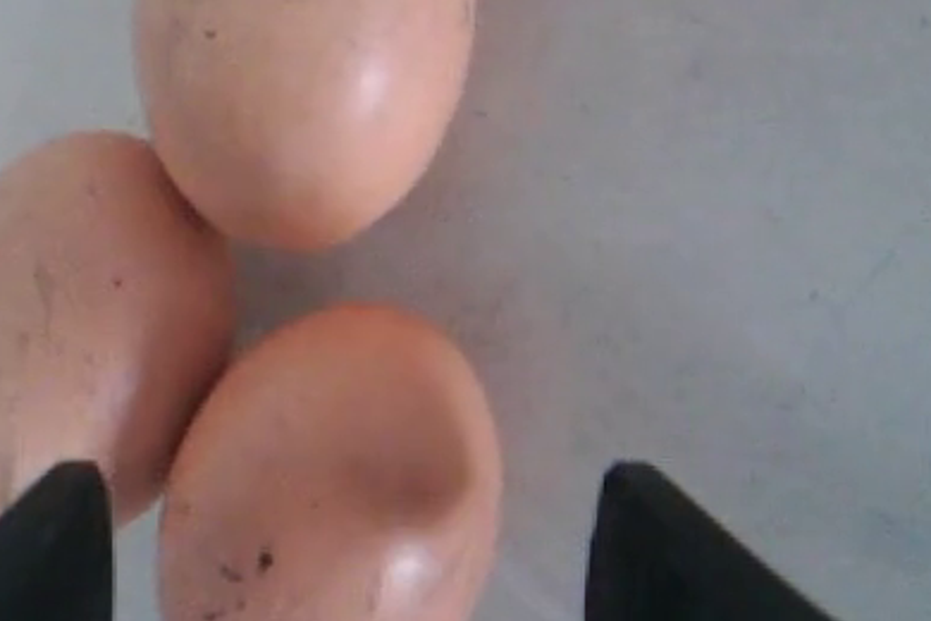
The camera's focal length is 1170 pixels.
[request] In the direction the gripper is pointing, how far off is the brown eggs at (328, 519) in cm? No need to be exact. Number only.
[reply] 1
